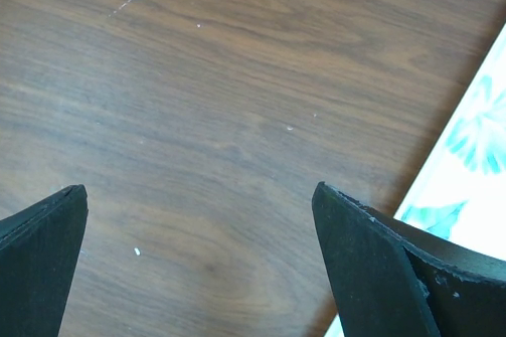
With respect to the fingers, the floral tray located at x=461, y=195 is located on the right.
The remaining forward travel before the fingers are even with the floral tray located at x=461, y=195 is 6.4 cm.
